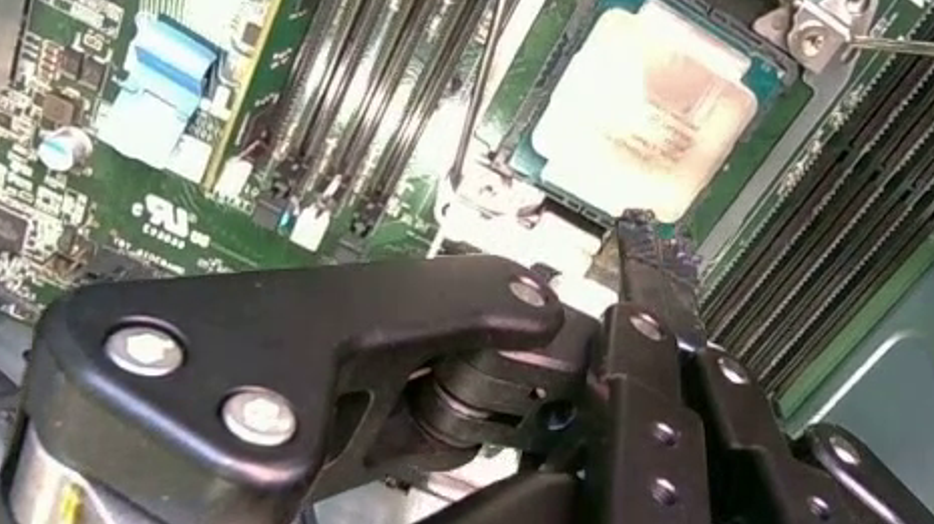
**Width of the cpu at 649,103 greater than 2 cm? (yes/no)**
yes

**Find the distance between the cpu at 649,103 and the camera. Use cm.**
The camera is 18 cm from the cpu at 649,103.

